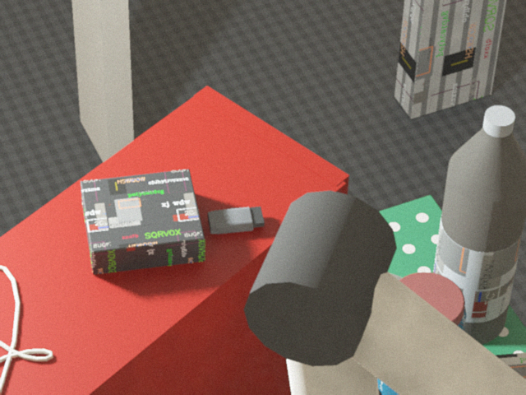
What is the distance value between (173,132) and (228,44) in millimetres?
2254

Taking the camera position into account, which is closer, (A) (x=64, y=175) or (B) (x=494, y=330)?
(B) (x=494, y=330)

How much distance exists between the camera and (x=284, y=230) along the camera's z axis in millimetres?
1189

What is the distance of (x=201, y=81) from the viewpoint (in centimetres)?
362.5

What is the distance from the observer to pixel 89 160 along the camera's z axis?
11.344 feet

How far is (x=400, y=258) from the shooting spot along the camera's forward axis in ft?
6.71

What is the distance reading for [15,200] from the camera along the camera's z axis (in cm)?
337.8

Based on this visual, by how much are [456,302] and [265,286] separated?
0.69m

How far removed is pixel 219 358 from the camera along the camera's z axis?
1.42 m

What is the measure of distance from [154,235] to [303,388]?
192 mm

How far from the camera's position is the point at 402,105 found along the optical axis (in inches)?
140.92

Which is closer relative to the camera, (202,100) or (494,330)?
(202,100)

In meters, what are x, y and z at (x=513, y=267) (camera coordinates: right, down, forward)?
(0.270, 0.076, 1.892)

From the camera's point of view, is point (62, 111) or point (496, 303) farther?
point (62, 111)

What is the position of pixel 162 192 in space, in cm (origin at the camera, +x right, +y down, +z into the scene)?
(-7.9, -0.4, 138.5)

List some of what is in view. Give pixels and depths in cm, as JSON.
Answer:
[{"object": "plug", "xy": [235, 220], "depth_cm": 138.8}, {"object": "box", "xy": [142, 221], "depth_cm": 136.2}]

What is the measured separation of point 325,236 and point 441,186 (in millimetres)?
2287

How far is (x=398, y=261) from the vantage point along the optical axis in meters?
2.04
